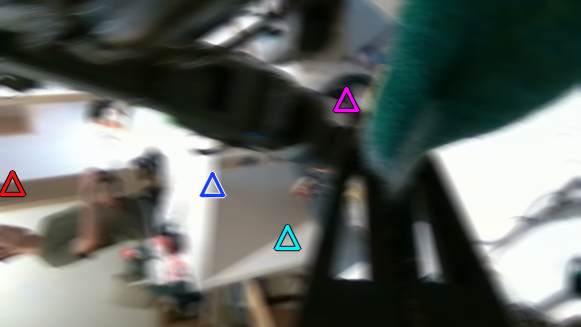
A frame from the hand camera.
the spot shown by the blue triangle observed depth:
1.47 m
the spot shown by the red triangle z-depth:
3.58 m
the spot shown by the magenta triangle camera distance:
0.56 m
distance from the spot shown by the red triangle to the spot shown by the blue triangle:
2.73 m
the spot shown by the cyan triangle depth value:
1.85 m
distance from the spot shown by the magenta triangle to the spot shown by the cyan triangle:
1.35 m
